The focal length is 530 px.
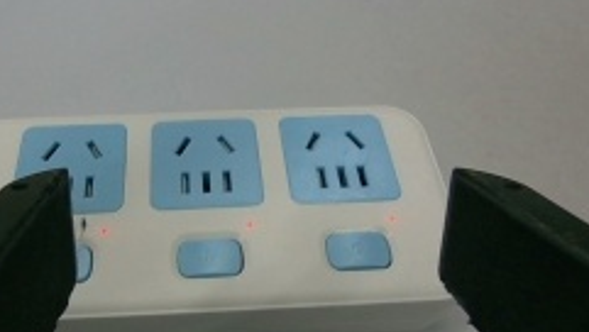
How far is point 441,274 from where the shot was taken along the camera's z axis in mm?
106

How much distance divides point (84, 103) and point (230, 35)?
76 millimetres

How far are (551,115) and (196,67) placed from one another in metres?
0.153

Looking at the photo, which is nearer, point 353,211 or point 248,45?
point 353,211

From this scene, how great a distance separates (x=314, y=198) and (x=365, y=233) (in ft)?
0.059

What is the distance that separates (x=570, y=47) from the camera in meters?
0.272

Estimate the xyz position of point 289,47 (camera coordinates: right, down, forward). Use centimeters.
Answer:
(-0.3, -5.5, 24.7)

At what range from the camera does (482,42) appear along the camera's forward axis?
26.6 cm

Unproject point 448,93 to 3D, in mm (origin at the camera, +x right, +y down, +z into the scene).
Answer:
(65, -31, 242)

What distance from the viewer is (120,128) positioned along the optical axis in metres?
0.170

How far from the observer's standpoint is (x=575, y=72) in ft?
0.859

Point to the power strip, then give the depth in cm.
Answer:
[211, 225], 15.4 cm

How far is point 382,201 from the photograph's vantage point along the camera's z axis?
16.8cm

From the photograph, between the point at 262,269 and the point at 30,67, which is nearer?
the point at 262,269

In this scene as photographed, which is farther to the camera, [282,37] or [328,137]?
[282,37]

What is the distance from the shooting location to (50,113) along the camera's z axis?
0.207 m

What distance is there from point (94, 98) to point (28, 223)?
0.151 metres

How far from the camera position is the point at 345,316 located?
0.153 metres
